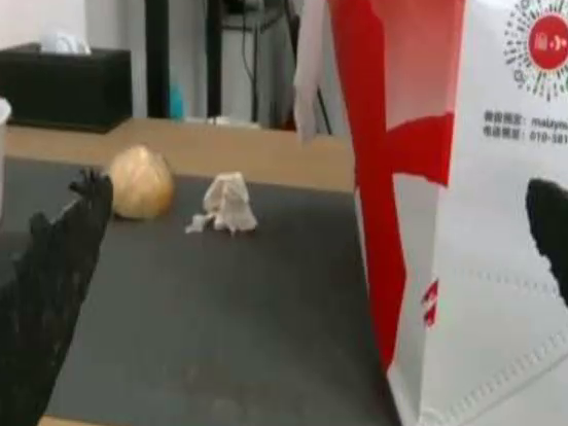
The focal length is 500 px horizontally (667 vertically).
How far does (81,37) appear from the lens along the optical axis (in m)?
0.942

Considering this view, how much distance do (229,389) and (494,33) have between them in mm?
248

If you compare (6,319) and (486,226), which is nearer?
(6,319)

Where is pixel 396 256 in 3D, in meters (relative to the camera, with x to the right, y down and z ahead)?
(0.072, 0.021, 0.322)

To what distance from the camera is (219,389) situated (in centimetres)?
36.4

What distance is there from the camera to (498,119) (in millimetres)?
273

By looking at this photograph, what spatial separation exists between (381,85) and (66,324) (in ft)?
0.824

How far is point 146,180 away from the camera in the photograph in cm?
56.2

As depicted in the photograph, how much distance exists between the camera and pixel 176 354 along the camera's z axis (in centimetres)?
38.8

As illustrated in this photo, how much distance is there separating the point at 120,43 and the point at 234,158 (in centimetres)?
46.3

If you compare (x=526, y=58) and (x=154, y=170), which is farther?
(x=154, y=170)

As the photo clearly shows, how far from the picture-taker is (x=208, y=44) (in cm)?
159.4

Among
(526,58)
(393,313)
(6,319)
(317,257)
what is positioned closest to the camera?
(6,319)

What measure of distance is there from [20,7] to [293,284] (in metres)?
0.767

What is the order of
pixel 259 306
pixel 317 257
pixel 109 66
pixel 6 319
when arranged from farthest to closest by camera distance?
1. pixel 109 66
2. pixel 317 257
3. pixel 259 306
4. pixel 6 319

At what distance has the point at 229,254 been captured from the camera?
1.705ft

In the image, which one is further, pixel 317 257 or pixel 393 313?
pixel 317 257

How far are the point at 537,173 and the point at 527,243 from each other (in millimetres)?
30

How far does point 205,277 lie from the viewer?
48.0 centimetres

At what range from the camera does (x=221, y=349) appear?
1.308 ft

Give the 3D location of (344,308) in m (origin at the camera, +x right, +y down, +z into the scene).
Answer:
(0.054, 0.064, 0.454)

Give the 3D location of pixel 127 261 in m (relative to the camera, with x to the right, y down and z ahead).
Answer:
(-0.155, 0.036, 0.493)

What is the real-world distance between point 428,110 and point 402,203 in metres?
0.046
